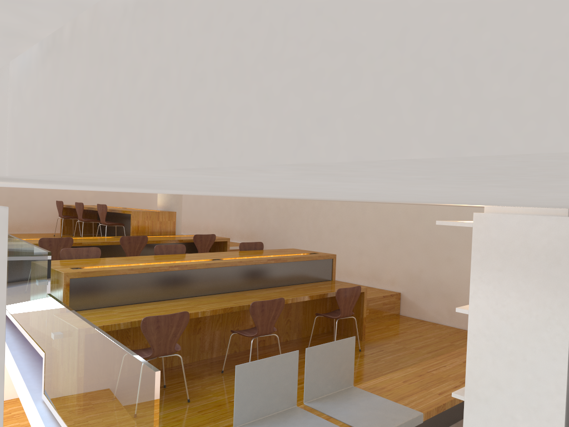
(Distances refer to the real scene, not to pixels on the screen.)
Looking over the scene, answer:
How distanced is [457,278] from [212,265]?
3327mm

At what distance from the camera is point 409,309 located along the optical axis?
6.84 metres

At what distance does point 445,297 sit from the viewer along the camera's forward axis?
6438 millimetres

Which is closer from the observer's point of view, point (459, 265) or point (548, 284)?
point (548, 284)

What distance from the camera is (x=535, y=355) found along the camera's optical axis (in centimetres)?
167

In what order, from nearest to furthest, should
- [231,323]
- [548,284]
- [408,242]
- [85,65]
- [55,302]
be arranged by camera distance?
[85,65]
[548,284]
[55,302]
[231,323]
[408,242]

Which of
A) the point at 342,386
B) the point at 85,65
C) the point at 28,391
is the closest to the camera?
the point at 85,65

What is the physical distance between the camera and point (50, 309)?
3645mm

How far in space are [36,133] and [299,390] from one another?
3.96 meters

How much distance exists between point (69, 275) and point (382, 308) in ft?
13.8

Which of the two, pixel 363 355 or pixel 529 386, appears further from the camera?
pixel 363 355

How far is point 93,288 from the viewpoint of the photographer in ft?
13.1

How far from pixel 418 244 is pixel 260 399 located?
14.9 feet

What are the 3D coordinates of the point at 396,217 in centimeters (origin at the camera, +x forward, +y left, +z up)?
(702, -159, -5)

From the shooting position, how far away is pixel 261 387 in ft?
8.83

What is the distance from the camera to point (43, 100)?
360mm

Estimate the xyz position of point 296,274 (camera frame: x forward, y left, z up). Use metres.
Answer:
(5.55, -0.13, -0.69)

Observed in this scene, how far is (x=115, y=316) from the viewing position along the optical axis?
3.79 m

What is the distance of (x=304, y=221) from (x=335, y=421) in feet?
18.9

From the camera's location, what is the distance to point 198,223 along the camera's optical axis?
10794mm

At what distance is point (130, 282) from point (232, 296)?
3.27ft

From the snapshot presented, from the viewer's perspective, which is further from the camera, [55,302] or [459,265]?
[459,265]

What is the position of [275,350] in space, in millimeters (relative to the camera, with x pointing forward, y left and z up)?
(5065, 89, -1408)
